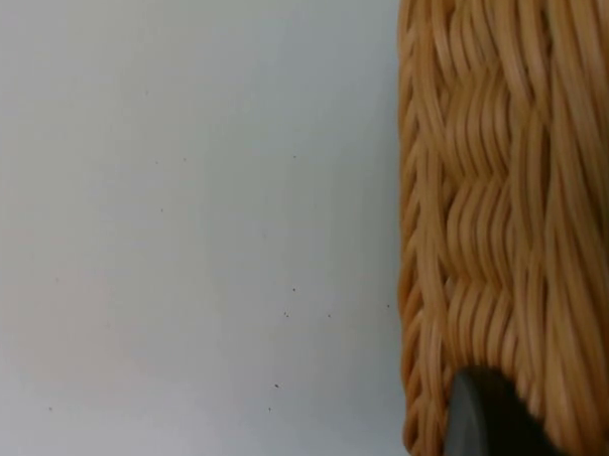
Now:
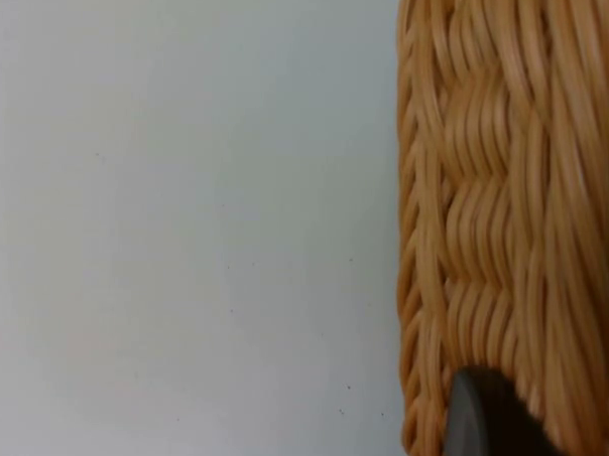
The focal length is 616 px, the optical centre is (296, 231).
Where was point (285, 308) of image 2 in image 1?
[220, 202]
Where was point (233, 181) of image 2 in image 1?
[153, 60]
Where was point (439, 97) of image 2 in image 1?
moved
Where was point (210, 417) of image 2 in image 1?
[141, 318]
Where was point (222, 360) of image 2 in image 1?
[151, 259]
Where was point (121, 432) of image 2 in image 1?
[42, 336]
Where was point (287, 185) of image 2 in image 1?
[216, 65]
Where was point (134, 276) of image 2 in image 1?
[44, 167]
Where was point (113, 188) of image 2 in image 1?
[10, 66]
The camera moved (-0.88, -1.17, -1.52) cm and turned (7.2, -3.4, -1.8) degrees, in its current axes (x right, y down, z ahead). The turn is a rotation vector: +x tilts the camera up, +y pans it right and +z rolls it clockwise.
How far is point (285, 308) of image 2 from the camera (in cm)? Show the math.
Match in image 1: (220, 202)
Lens distortion: small
With the camera's turn undone = (220, 202) rotated by (-7.2, 3.4, 1.8) degrees = (257, 278)
Disparity in y = 278 - 308 = -30 px
Pixels from centre = 278 - 231 = 47 px
Depth = (focal length × move down - pixels from centre × move ahead) / disparity = (616 × (-1.17) - 47 × (-1.52)) / (-30) = (-720.72 - (-71.44)) / (-30) = -649.28 / (-30) = 21.6 cm
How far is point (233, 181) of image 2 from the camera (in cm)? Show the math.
Match in image 1: (153, 60)
Lens distortion: small
With the camera's turn undone = (153, 60) rotated by (-7.2, 3.4, 1.8) degrees = (198, 139)
Disparity in y = 139 - 181 = -42 px
Pixels from centre = 139 - 231 = -92 px
Depth = (focal length × move down - pixels from centre × move ahead) / disparity = (616 × (-1.17) - (-92) × (-1.52)) / (-42) = (-720.72 - 139.84) / (-42) = -860.56 / (-42) = 20.5 cm
